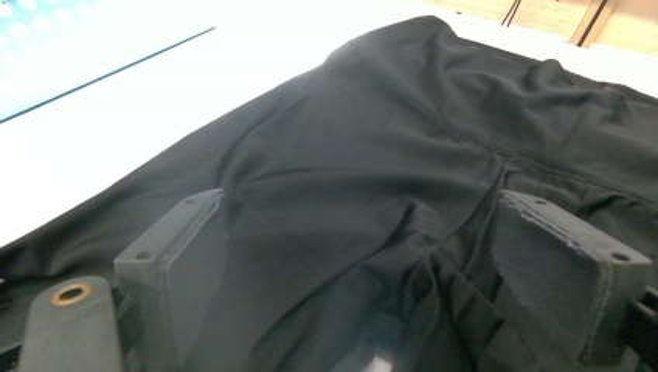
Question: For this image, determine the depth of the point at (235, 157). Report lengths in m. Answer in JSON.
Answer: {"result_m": 0.23}

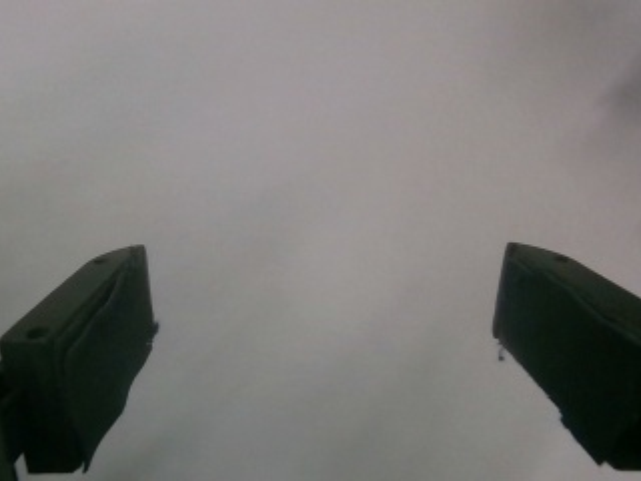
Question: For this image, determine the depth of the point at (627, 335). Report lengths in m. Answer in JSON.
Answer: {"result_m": 0.07}

